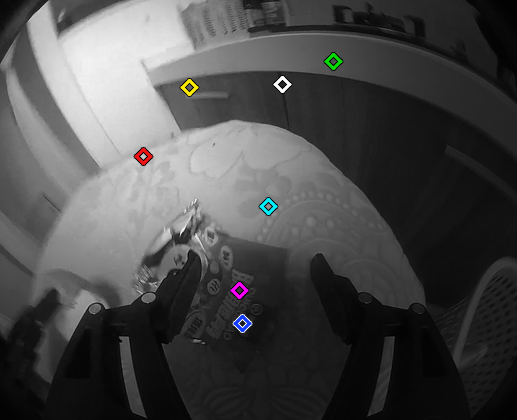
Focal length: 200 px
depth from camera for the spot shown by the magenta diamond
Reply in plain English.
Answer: In camera coordinates, the spot shown by the magenta diamond has a depth of 4.4 inches.
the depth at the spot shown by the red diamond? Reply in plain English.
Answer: From the lens, the spot shown by the red diamond is about 9.9 inches away.
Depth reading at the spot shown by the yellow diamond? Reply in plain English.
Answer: Seen from the camera, the spot shown by the yellow diamond lies at a depth of 13.9 inches.
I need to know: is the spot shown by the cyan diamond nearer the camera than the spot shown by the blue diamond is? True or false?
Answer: False.
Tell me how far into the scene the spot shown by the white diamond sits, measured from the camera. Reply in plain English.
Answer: From the lens, the spot shown by the white diamond is about 9.2 inches away.
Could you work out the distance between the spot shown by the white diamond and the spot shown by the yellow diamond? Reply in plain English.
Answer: The spot shown by the white diamond and the spot shown by the yellow diamond are 9.3 inches apart.
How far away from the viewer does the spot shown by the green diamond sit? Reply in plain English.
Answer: The z-distance from the camera to the spot shown by the green diamond is 6.2 inches.
